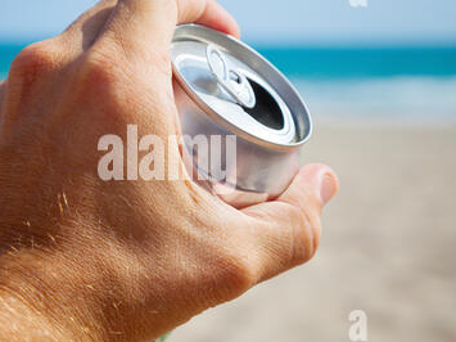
Q: More than 10 centimeters between the camera and the can rim at pixel column 222, row 118? Return a boolean.
A: true
Q: Next, the distance between the silver beverage can at pixel column 235, row 116 and the can rim at pixel column 222, row 118.
A: 1.7 centimeters
Q: Quick check: how far is pixel column 131, row 251 from the can lid at pixel column 238, row 86?
A: 7.3 centimeters
Q: Please give distance of pixel column 168, row 162 from pixel column 184, row 58.
A: 5.2 centimeters
